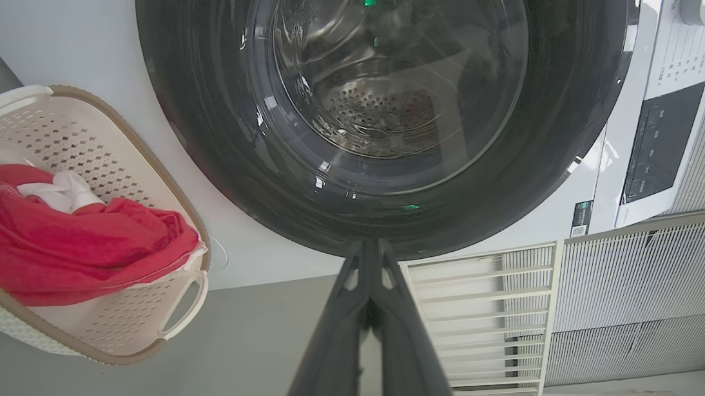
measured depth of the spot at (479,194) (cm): 41.3
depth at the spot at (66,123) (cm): 39.2
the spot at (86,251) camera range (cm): 37.5
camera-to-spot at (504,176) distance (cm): 39.0
